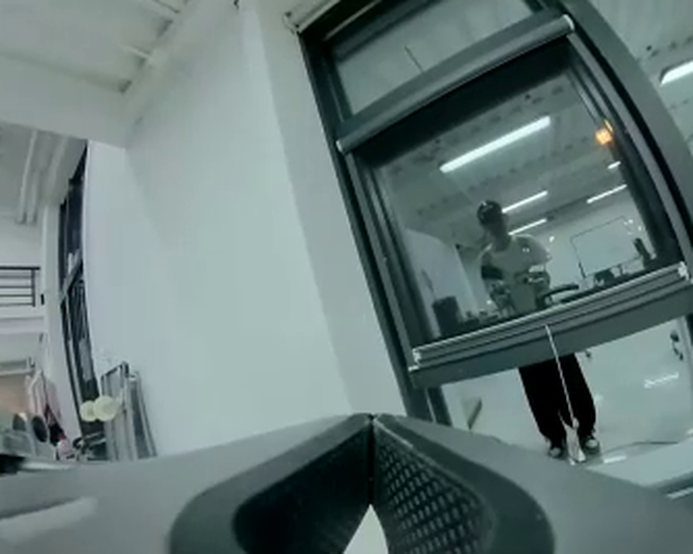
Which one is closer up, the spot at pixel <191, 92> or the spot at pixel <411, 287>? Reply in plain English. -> The spot at pixel <411, 287> is nearer.
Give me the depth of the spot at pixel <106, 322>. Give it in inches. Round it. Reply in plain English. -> 67 in.
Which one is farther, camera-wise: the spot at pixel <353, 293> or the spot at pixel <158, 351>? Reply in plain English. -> the spot at pixel <158, 351>
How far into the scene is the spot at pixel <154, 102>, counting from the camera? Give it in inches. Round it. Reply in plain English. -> About 55 in.
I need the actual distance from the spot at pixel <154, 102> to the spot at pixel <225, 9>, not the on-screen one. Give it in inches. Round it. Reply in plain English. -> Around 25 in, point to point.
